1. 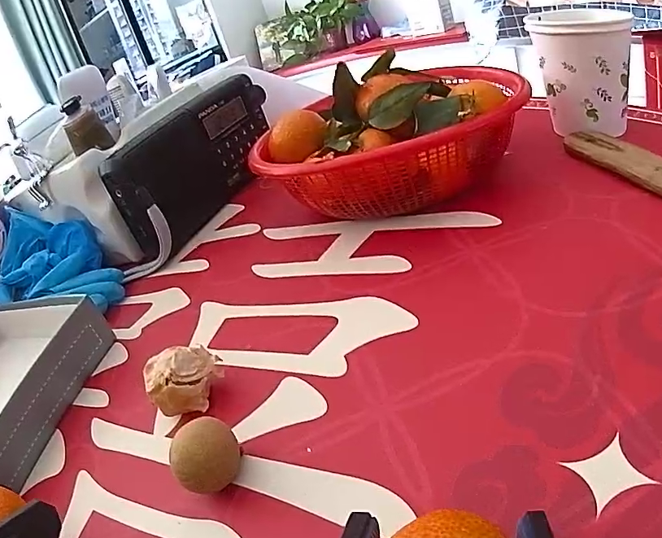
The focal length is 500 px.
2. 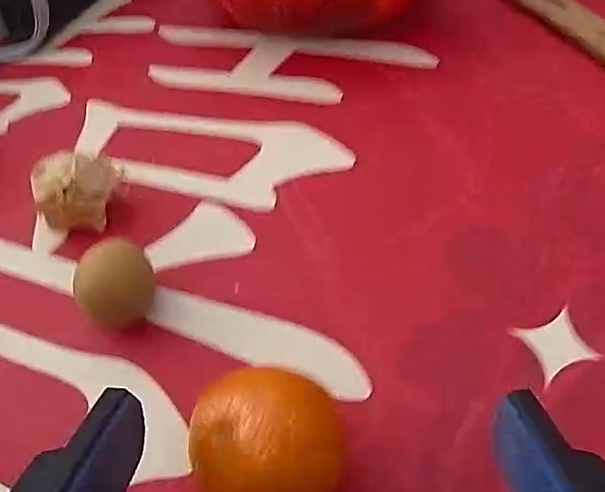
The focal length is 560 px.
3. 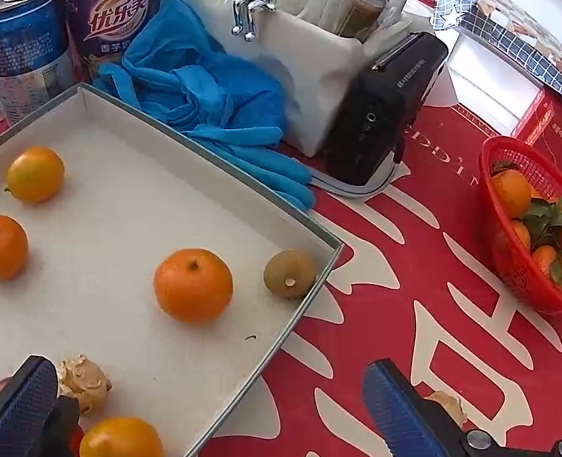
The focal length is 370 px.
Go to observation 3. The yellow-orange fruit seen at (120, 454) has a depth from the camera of 111 millimetres.
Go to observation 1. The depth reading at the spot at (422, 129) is 245 millimetres.
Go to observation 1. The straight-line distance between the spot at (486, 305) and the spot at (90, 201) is 294 millimetres.
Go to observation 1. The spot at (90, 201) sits 344 millimetres from the camera.
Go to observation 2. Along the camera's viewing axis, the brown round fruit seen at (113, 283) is 156 millimetres out.
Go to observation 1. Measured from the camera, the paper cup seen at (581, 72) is 266 millimetres away.
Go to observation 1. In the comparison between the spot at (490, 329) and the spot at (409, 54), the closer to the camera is the spot at (490, 329).
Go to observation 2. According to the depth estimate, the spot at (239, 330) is 166 millimetres from the camera.
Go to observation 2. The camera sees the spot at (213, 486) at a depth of 115 millimetres.
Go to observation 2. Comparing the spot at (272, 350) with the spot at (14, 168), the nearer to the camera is the spot at (272, 350).
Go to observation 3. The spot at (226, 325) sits 183 millimetres from the camera.
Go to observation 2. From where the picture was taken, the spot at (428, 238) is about 181 millimetres away.
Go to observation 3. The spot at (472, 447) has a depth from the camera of 64 millimetres.
